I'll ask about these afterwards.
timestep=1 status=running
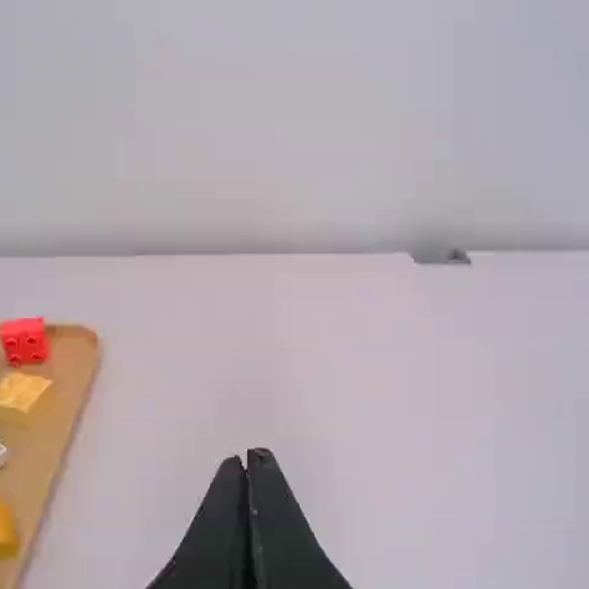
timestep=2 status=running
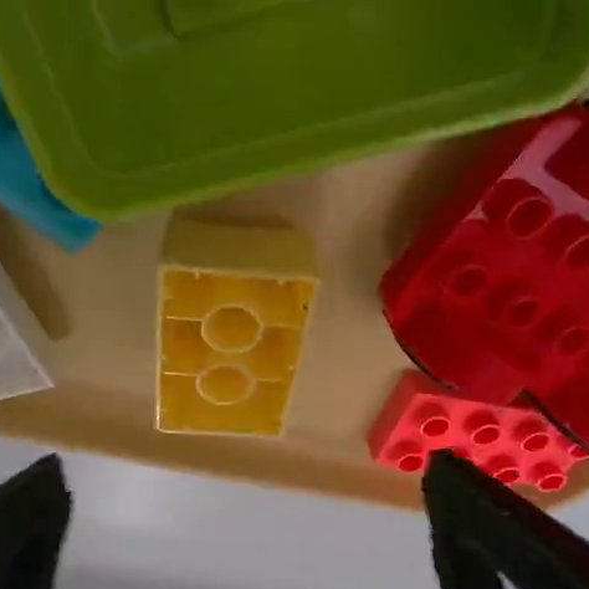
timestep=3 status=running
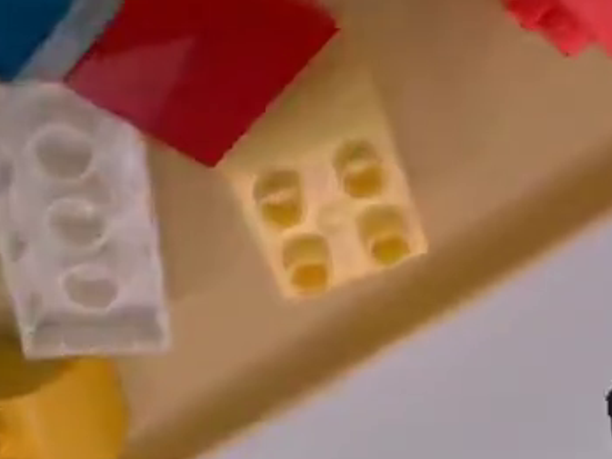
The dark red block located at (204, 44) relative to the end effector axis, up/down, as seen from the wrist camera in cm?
3.9 centimetres up.

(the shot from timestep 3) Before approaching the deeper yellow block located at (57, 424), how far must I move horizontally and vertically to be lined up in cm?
5.3 centimetres left and 5.6 centimetres down.

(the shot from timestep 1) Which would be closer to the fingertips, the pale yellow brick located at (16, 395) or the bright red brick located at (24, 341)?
The pale yellow brick.

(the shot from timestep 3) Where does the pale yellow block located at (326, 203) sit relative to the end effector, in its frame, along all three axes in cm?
0.9 centimetres right, 0.1 centimetres up and 5.1 centimetres forward.

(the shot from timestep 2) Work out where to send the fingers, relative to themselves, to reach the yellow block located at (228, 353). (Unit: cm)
0.4 centimetres left, 1.5 centimetres up and 2.2 centimetres forward.

